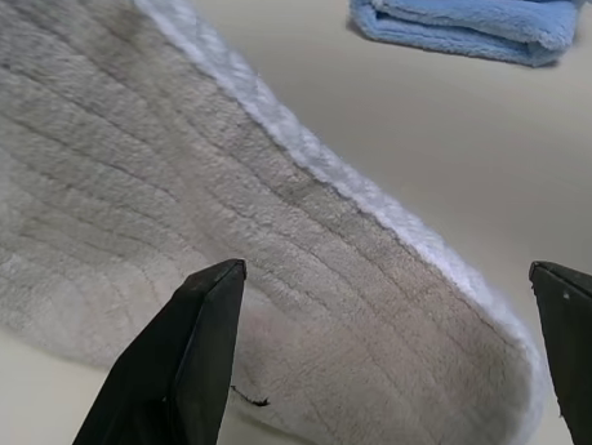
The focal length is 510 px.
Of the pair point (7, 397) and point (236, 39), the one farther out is point (236, 39).
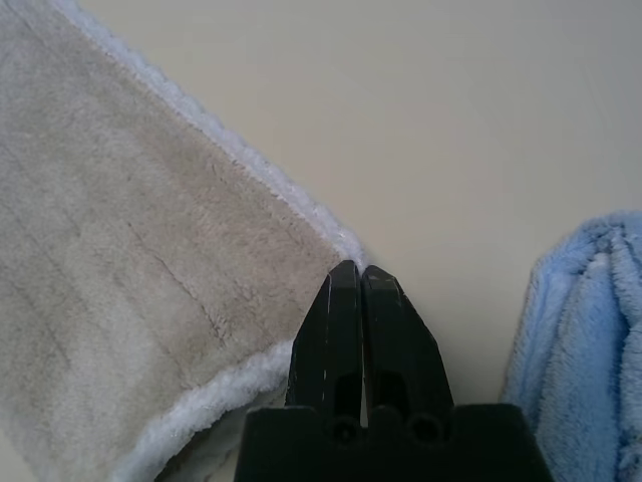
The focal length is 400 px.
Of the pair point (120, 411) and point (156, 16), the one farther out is point (156, 16).
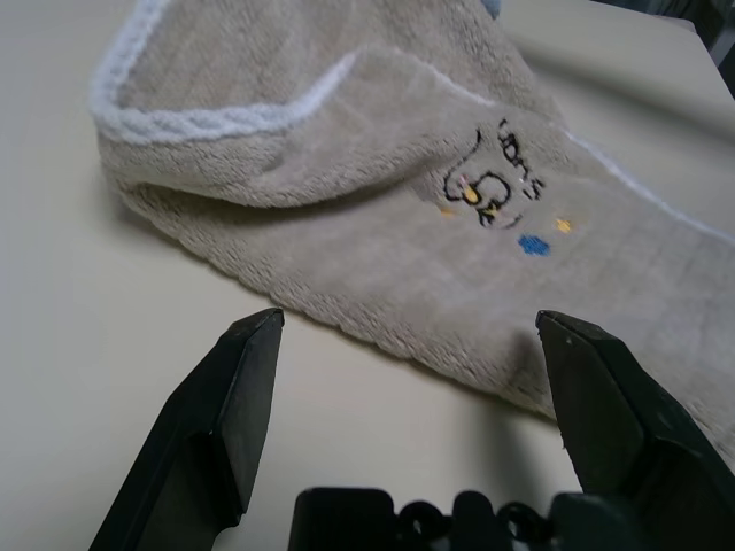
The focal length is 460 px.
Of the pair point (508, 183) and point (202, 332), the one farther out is point (508, 183).
